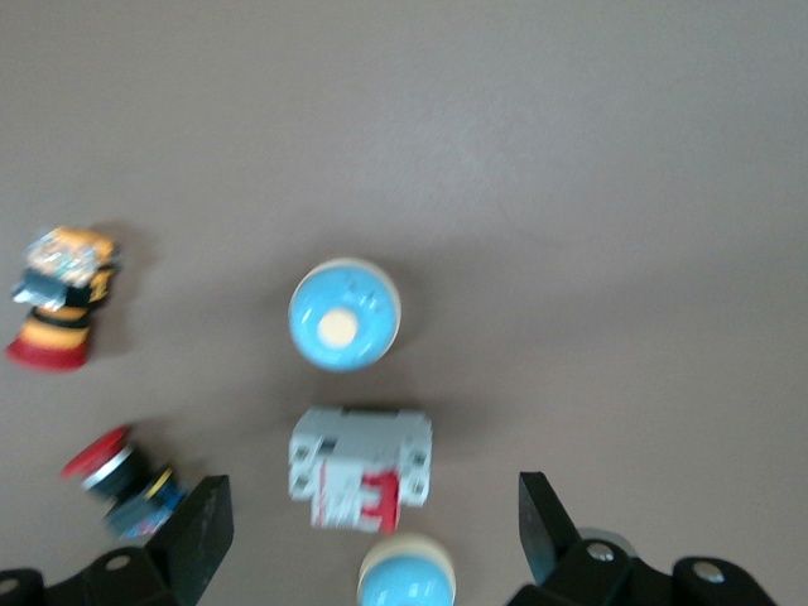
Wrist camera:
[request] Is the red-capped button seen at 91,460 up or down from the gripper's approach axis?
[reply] down
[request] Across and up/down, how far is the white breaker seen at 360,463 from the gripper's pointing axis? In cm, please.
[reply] left 1 / down 3
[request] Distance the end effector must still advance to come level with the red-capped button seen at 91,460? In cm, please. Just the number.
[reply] 11
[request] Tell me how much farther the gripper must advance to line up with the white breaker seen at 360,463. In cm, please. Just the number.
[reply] 8
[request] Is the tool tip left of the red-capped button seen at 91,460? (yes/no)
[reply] No.
